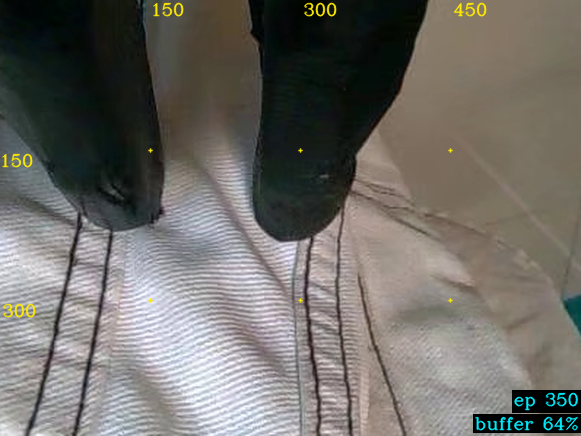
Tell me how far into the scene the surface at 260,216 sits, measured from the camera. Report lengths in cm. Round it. Roughly 11 cm.
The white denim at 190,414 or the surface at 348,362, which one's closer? The white denim at 190,414.
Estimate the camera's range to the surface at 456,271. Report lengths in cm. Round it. Roughly 15 cm.
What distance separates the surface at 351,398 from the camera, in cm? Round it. Roughly 12 cm.
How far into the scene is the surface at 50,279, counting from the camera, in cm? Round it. Roughly 9 cm.
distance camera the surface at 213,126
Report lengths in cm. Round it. Roughly 11 cm.
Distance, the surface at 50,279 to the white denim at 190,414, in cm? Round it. Roughly 3 cm.
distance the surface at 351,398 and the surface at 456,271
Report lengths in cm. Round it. Roughly 5 cm.
